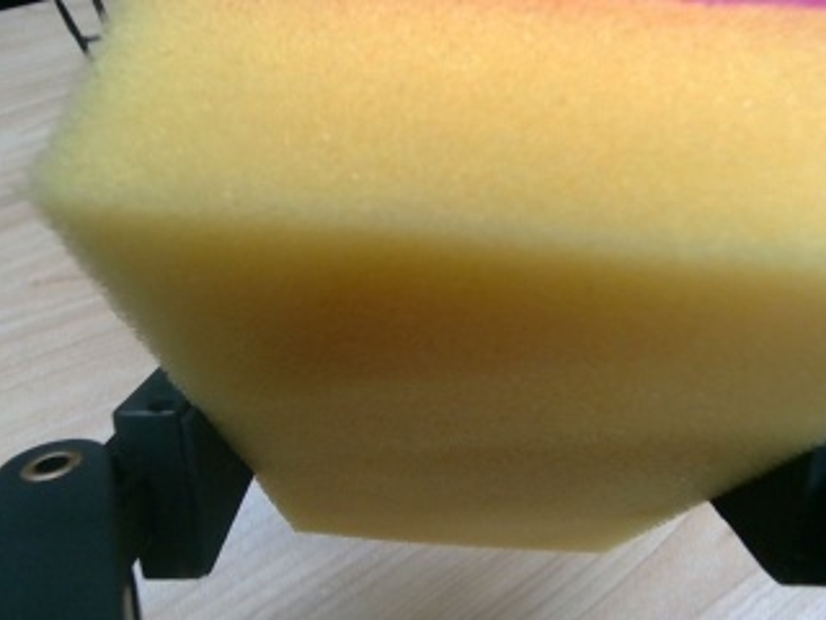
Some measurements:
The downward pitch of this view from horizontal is 55°.
